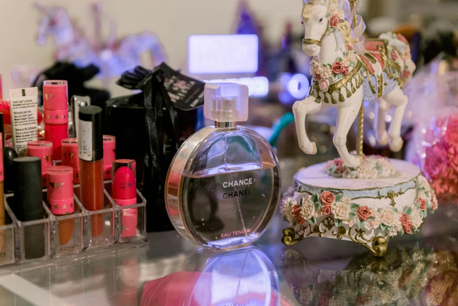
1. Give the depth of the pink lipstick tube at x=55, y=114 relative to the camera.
About 69.9 centimeters from the camera.
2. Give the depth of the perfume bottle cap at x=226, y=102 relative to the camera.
About 67.0 centimeters from the camera.
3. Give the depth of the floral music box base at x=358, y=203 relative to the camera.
About 67.0 centimeters from the camera.
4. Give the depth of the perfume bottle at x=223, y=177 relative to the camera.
About 68.8 centimeters from the camera.
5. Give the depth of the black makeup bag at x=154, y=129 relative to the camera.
About 72.9 centimeters from the camera.
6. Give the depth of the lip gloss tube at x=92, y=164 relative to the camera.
About 67.0 centimeters from the camera.
